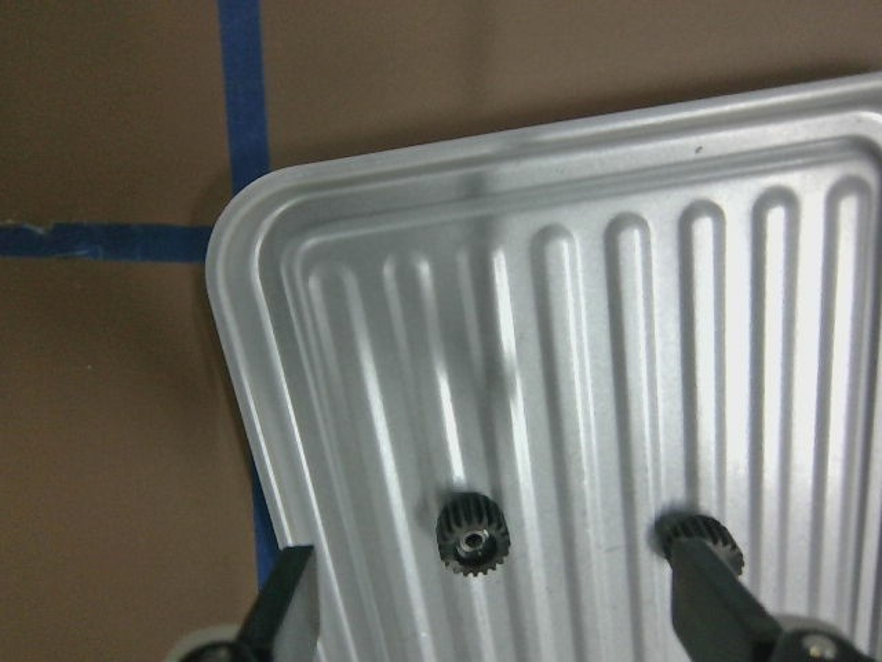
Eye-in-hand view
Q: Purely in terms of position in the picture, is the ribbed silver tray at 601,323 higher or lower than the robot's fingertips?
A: higher
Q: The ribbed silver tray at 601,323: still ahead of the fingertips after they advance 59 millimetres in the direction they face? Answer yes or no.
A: no
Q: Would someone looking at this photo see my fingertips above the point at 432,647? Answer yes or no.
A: yes
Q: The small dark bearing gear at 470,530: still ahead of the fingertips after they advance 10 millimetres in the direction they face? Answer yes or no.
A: yes
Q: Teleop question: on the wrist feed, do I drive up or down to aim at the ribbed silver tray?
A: up
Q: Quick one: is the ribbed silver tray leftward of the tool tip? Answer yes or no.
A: no
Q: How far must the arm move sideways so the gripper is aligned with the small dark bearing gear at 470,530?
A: left by 4 millimetres
